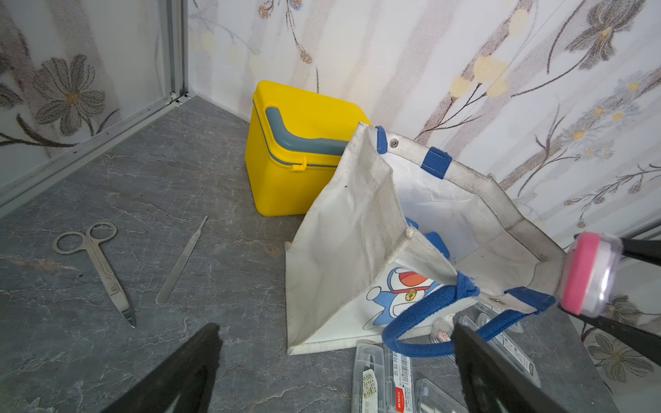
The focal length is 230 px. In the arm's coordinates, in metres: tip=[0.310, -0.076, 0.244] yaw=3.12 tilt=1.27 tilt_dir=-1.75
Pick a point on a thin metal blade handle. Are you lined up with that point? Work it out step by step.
Thin metal blade handle: at (182, 261)
Spot straight below the gripper: (236, 398)
Error right in the picture ≈ -0.104 m
Error up in the picture ≈ 0.125 m
Picture right, in the arm's axes = (cos(yaw), sin(yaw)) = (cos(3.12), sin(3.12)) = (-1.000, 0.022)
Picture up, in the arm's axes = (-sin(yaw), cos(yaw)) = (-0.022, -1.000)
Move = error right × picture right + error up × picture up = -0.104 × (-1.000, 0.022) + 0.125 × (-0.022, -1.000) = (0.101, -0.127) m
Goal = tip + move = (0.310, -0.076) + (0.101, -0.127) = (0.411, -0.203) m
Distance to move = √(0.101² + (-0.127)²) = 0.162 m
Lined up (within 0.02 m)? 0.162 ≥ 0.02, so no
